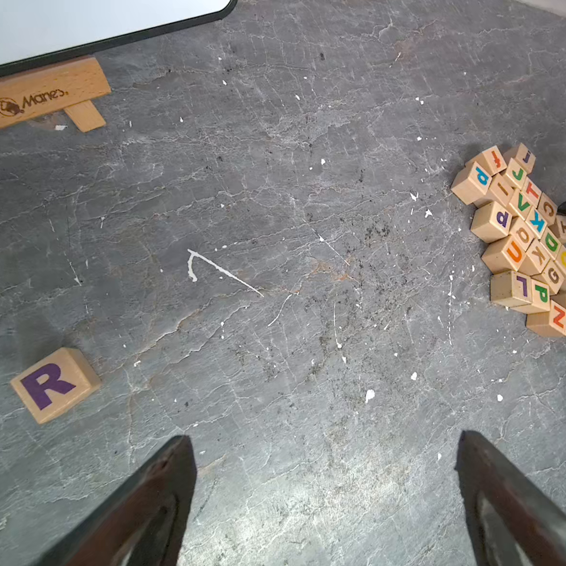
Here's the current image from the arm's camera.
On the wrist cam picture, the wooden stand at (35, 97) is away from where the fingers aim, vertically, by 3.5 inches up.
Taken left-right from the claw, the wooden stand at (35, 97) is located 6.9 inches to the left.
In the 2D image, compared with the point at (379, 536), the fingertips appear higher.
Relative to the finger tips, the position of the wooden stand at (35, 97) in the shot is higher.
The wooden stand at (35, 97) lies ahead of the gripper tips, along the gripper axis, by 6.1 inches.
